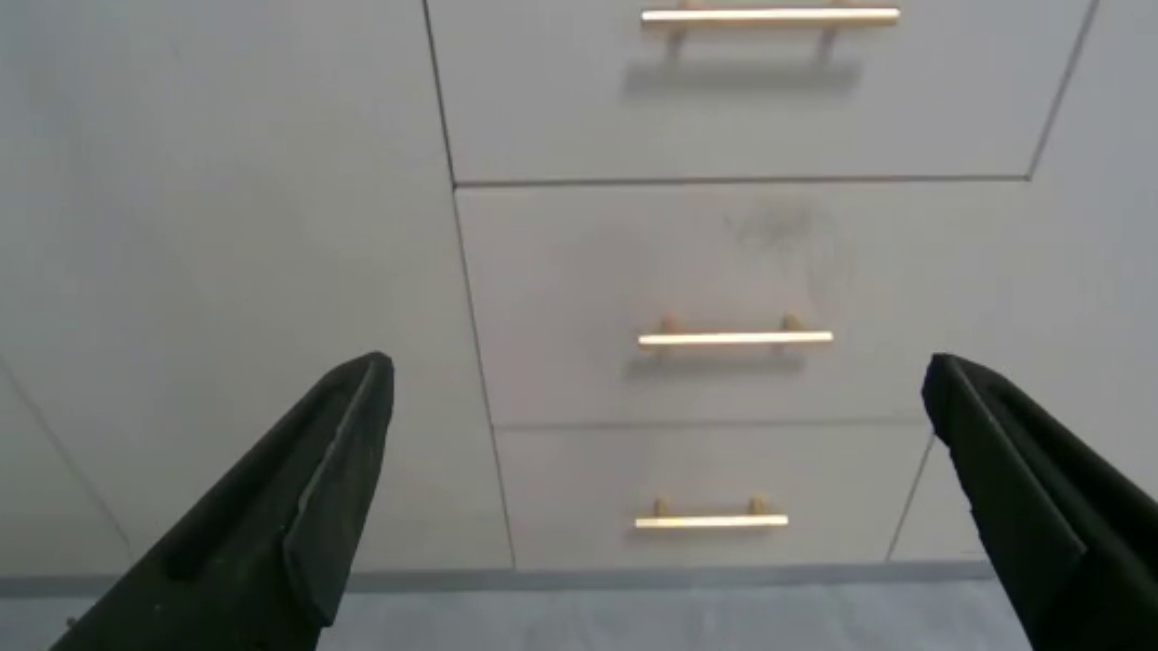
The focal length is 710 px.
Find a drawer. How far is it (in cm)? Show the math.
Location: (587, 100)
Edges: (442, 91), (1057, 91)
Size in pixels = 1057 - 442 = 615 px
Physical size: about 42.0 cm
Depth = focal length * physical size / size in pixels = 710 * 42.0 / 615 = 48.5 cm
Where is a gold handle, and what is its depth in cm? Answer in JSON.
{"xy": [752, 520], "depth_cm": 75.8}
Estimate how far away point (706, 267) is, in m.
0.56
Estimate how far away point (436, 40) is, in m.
0.45
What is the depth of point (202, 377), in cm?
63.0
